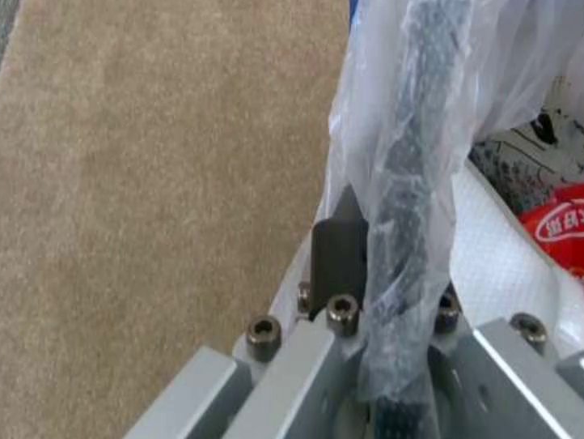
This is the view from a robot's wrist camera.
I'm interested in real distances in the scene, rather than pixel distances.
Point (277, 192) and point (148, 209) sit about 149 millimetres from each other.
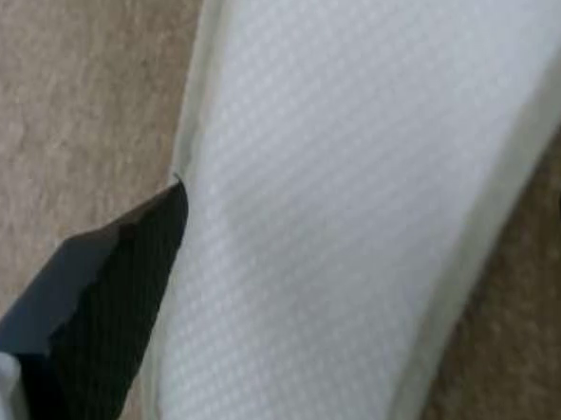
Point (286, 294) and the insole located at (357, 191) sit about 36 millimetres from each other.
